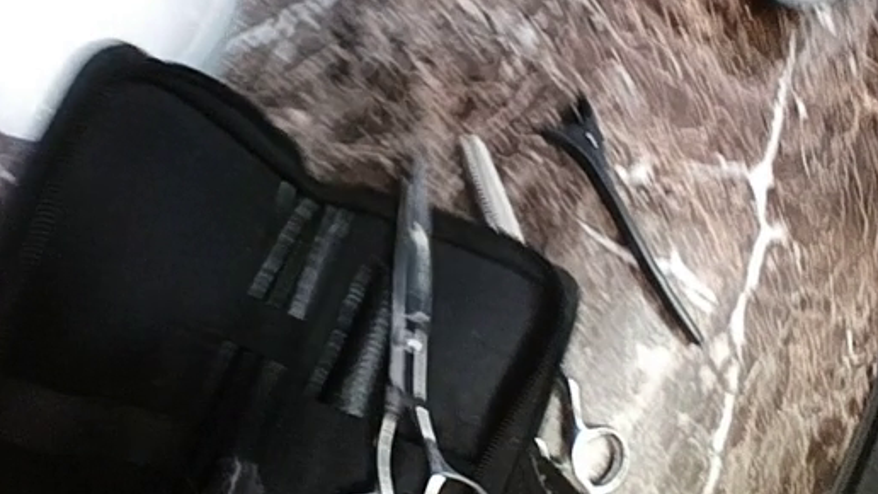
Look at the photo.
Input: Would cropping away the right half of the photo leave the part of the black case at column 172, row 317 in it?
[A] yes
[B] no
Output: [A]
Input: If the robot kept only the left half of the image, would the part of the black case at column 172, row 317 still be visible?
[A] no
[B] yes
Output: [B]
